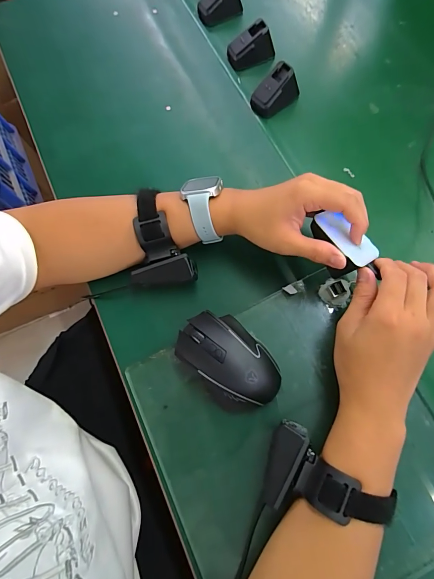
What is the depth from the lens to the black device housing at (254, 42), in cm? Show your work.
Edges: (227, 54), (271, 37)
Actual span across the line of sight ≈ 7.2 cm
Apparent span = √((271 - 227)² + (54 - 37)²) = 47 px
Focal length ≈ 330 px
Depth = focal length × actual span / apparent span = 330 × 7.2 / 47 = 50.6 cm
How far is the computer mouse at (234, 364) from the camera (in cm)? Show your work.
Edges: (187, 321), (277, 393)
Actual span across the line of sight ≈ 12.1 cm
Apparent span = √((277 - 187)² + (393 - 321)²) = 115 px
Depth = focal length × actual span / apparent span = 330 × 12.1 / 115 = 34.7 cm
